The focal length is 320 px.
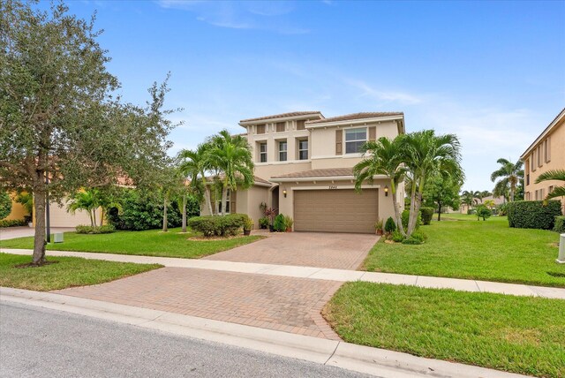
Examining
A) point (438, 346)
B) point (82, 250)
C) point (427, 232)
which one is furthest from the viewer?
point (427, 232)

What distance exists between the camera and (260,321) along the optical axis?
5000 millimetres

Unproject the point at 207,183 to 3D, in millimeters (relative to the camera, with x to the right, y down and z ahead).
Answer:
(-4224, -325, 17984)

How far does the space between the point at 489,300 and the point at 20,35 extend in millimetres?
12259

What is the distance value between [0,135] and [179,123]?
15.8 ft

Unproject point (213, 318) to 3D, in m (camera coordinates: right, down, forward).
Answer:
(-1.14, 2.12, 5.21)

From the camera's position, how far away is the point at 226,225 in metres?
15.4

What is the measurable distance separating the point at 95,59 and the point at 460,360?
1146 cm

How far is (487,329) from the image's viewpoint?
4.40m

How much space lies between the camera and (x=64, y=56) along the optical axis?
348 inches

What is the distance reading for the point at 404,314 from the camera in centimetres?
506

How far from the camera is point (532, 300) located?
5660 mm

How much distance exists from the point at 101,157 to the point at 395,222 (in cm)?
1298

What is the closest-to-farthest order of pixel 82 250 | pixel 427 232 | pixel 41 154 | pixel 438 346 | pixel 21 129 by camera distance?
pixel 438 346, pixel 21 129, pixel 41 154, pixel 82 250, pixel 427 232

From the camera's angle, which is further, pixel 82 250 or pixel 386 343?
pixel 82 250

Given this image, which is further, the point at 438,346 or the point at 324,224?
the point at 324,224

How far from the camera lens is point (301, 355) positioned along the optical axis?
4.01 m

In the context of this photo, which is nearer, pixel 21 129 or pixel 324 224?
pixel 21 129

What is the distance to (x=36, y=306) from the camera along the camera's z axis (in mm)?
6258

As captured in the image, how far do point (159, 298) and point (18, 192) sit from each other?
8606 millimetres

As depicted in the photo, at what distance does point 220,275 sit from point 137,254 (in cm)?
492

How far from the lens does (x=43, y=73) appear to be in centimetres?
844

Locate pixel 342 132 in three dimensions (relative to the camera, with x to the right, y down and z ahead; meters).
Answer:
(3.73, -3.56, 19.88)
